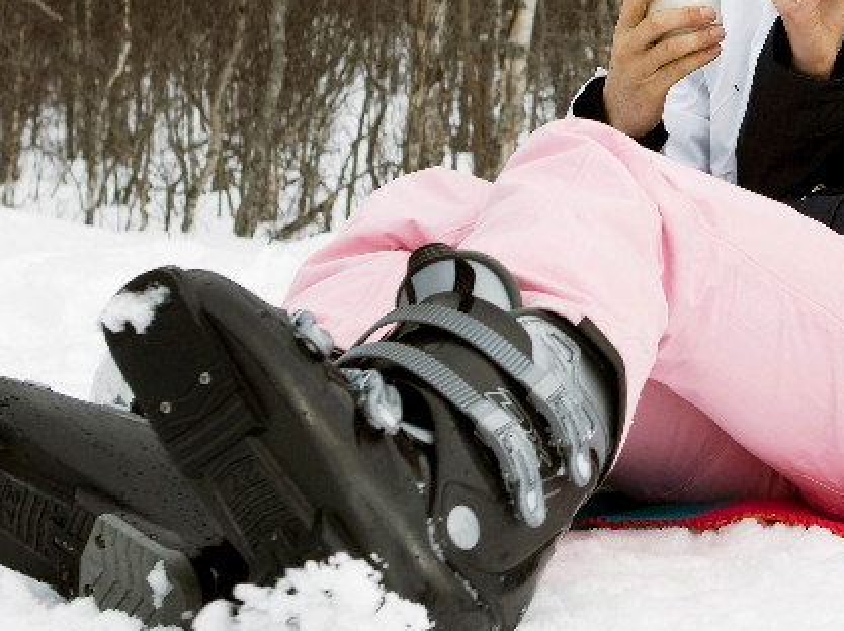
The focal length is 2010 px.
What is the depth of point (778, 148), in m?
1.752
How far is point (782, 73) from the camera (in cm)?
170.0
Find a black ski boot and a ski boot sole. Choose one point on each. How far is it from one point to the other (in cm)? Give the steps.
Black ski boot: at (381, 431), depth: about 118.7 cm
Ski boot sole: at (284, 445), depth: about 116.0 cm
Gap across the image: about 5.6 cm
Depth gap = 118.7 - 116.0 = 2.7 cm
Total distance = sqrt(gap across the image^2 + depth gap^2) = sqrt(5.6^2 + 2.7^2) = 6.2 cm
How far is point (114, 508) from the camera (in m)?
1.285
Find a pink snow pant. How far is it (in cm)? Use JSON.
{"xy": [723, 332], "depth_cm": 143.2}
